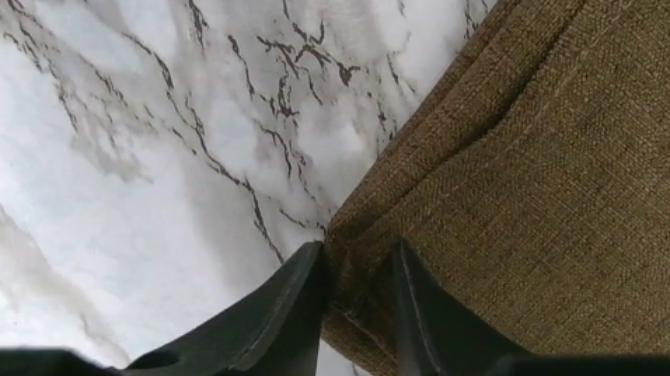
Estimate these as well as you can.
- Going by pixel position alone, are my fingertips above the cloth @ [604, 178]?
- No
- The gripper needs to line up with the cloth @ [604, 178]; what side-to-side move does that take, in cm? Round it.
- Right 6 cm
